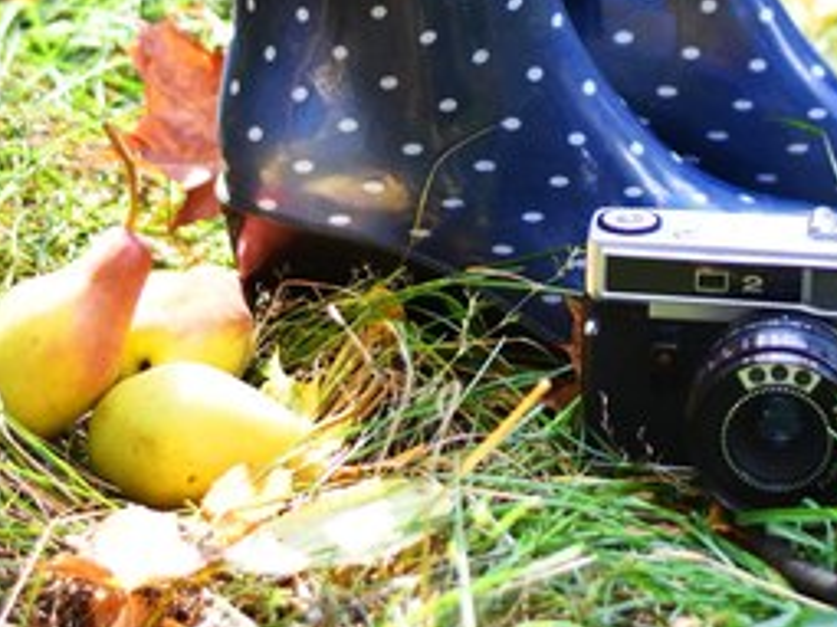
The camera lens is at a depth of 1.19 m.
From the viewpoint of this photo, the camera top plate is 1.19 m away.
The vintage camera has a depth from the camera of 1.19 m.
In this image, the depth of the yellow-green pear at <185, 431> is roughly 1.21 m.
